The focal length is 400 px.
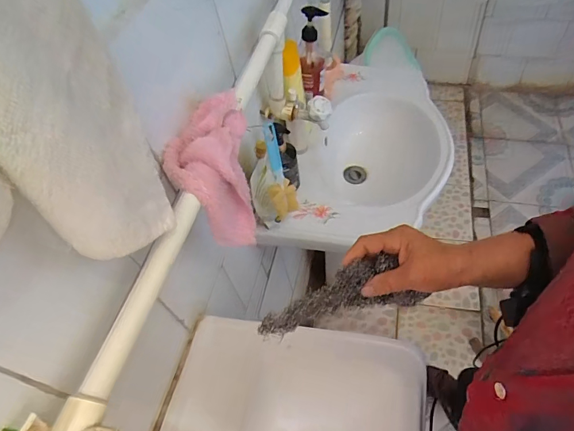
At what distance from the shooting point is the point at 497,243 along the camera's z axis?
1.269ft

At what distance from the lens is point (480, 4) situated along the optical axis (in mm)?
1600

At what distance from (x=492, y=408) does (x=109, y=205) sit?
1.113 feet

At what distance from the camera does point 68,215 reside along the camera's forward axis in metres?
0.30

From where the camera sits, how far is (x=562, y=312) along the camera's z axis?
267 mm

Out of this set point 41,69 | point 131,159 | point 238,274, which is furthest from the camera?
point 238,274

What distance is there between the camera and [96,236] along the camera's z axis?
0.33 meters

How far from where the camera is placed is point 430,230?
5.155 feet

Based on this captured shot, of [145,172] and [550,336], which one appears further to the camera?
[145,172]

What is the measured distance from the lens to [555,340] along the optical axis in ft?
0.85

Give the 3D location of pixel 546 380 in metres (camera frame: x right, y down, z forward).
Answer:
(0.182, 0.116, 0.257)

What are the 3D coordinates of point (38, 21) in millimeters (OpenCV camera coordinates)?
(-140, -112, 254)

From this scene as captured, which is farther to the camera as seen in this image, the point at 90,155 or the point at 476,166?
the point at 476,166

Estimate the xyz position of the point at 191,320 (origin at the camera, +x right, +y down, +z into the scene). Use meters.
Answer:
(-0.137, 0.156, 0.623)

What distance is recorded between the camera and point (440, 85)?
6.660 ft

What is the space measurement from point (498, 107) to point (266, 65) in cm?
164.7

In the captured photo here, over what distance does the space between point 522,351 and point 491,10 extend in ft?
5.98

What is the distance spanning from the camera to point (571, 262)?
11.59 inches

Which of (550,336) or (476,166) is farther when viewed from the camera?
(476,166)

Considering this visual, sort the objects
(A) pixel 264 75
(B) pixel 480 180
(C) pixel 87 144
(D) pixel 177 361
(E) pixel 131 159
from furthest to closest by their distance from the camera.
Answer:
(B) pixel 480 180, (A) pixel 264 75, (D) pixel 177 361, (E) pixel 131 159, (C) pixel 87 144

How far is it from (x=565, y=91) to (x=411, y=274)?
2.05 meters

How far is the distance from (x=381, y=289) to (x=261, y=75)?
0.51m

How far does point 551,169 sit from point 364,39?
1.14 meters
